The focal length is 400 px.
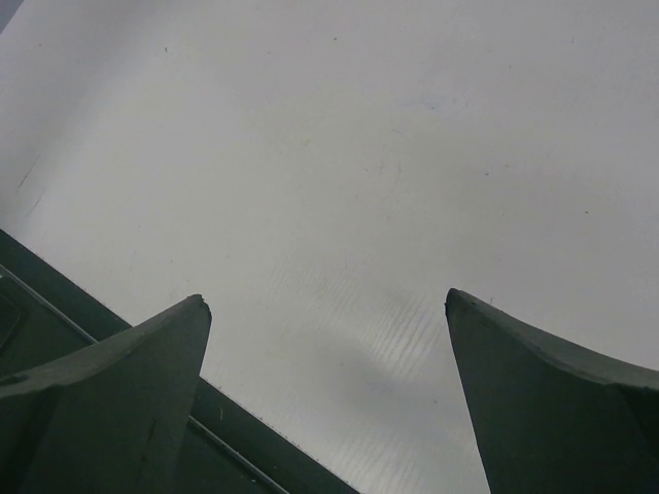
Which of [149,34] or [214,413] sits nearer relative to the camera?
[214,413]

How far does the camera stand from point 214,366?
1.115 feet

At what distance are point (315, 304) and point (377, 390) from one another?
0.08 meters

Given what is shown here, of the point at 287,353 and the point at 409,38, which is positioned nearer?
the point at 287,353

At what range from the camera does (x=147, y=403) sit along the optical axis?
10.0 cm

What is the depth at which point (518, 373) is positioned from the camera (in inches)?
3.67

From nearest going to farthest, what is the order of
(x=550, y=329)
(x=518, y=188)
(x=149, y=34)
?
(x=550, y=329) < (x=518, y=188) < (x=149, y=34)

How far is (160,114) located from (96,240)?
150 millimetres

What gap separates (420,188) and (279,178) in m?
0.13

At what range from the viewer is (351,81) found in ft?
1.24

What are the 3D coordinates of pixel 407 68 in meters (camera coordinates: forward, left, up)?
(0.364, -0.070, 0.168)

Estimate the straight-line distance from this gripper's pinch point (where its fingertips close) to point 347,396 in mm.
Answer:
180

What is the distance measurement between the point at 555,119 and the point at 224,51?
33.4cm

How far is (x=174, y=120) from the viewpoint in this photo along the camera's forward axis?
42.5 centimetres

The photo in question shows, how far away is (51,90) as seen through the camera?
49.6 centimetres

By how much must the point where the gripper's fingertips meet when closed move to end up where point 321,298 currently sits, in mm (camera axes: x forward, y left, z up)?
(180, 6, -20)

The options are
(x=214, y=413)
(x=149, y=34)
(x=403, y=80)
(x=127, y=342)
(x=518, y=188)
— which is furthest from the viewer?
(x=149, y=34)

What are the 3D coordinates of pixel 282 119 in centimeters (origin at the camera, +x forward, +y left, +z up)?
(38.7, 4.6, 12.8)

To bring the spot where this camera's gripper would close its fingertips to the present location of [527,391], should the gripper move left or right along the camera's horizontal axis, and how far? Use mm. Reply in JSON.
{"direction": "right", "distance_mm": 45}

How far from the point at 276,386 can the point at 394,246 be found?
0.15 m

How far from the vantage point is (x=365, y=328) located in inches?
12.33

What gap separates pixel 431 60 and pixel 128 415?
367mm

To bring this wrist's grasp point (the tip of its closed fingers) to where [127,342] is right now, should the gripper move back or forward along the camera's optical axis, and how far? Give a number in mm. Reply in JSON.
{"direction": "back", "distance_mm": 51}

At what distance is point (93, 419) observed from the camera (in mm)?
77

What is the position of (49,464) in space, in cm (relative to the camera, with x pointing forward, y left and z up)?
(6.6, 4.7, -3.5)

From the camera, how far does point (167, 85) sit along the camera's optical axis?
0.44m

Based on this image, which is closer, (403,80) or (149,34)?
(403,80)
